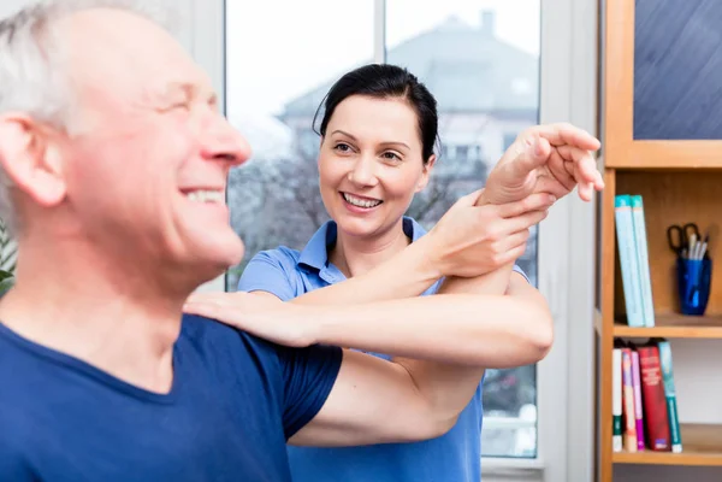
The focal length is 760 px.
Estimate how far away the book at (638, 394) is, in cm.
231.8
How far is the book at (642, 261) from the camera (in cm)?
229.7
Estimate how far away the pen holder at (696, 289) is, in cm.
244.1
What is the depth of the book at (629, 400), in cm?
231.2
